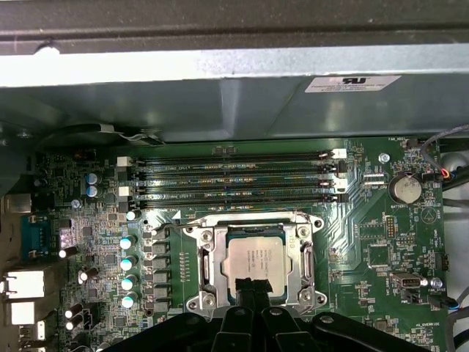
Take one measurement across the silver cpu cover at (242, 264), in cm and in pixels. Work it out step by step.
Real span ≈ 8.2 cm
Opposite edges: (198, 266), (313, 261)
Apparent span = √((313 − 198)² + (266 − 261)²) = 115 px
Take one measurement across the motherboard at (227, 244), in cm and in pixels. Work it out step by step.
Real span ≈ 30.4 cm
Opposite edges: (23, 244), (443, 244)
Apparent span = 443 − 23 = 420 px
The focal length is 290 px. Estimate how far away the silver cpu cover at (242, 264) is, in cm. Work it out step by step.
Depth = focal length × real span / apparent span = 290 × 8.2 / 115 = 20.7 cm
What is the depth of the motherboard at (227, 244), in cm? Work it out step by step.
Depth = focal length × real span / apparent span = 290 × 30.4 / 420 = 21.0 cm
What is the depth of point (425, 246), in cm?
21.5
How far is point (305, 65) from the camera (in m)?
0.07
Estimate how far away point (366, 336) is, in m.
0.10
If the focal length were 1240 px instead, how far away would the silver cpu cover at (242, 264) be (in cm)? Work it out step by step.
Depth = focal length × real span / apparent span = 1240 × 8.2 / 115 = 88.4 cm
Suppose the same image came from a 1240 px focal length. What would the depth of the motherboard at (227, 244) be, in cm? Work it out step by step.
Depth = focal length × real span / apparent span = 1240 × 30.4 / 420 = 89.8 cm
